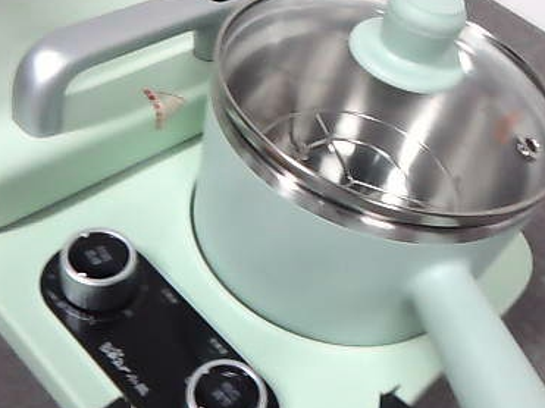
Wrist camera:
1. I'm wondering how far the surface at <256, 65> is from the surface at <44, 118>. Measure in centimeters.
10.0
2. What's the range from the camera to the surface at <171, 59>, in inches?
14.4
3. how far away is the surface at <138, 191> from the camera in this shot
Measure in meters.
0.348
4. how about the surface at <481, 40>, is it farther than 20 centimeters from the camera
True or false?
True.
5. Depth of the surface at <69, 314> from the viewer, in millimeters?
288
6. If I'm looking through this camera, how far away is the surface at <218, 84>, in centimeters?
27.2
